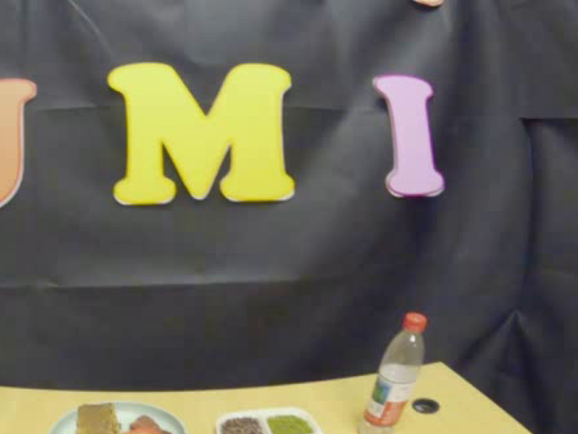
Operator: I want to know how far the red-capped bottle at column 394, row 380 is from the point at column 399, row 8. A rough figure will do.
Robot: 94 cm
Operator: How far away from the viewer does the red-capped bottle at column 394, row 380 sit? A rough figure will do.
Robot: 59 cm
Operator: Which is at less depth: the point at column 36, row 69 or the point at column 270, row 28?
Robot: The point at column 36, row 69
